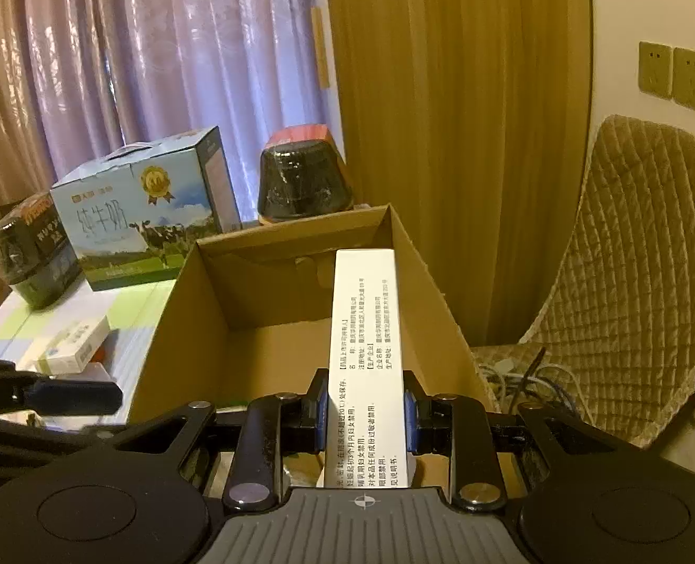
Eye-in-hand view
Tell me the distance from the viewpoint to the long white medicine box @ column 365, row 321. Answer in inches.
5.4 in

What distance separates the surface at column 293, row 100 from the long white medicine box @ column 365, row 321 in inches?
53.4 in

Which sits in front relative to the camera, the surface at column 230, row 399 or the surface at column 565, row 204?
the surface at column 230, row 399

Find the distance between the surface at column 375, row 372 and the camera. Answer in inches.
4.9 in

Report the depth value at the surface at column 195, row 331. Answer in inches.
14.0 in

